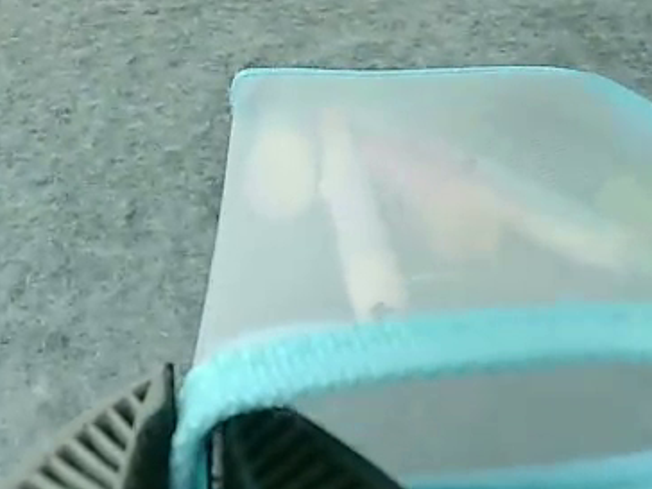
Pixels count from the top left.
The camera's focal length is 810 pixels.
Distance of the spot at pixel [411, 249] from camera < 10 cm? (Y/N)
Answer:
N
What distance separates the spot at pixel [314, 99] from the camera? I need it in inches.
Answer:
11.5 in
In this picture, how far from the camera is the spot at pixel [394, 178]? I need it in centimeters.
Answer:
25.6 cm
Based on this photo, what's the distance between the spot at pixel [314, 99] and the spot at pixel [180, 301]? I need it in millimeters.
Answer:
93 mm
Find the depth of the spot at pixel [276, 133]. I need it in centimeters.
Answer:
28.2 cm
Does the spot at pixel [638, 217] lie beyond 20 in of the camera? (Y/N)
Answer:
N
